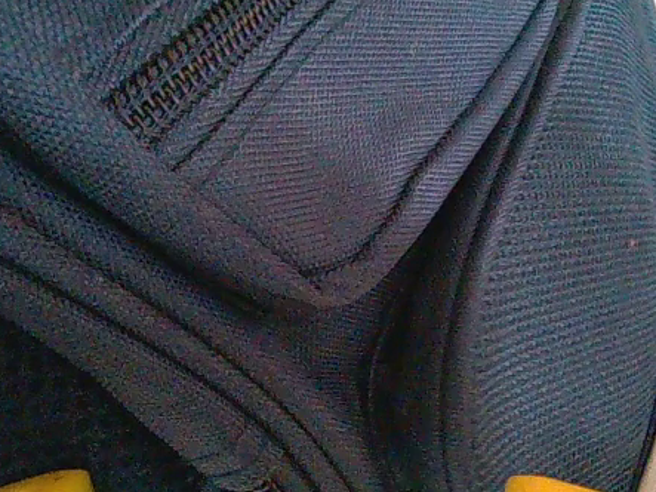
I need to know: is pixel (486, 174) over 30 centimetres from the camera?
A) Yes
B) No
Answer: B
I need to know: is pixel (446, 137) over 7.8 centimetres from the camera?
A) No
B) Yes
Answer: B
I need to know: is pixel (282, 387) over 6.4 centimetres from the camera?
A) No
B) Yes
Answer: B
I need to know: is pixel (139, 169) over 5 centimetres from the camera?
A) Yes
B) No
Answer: A
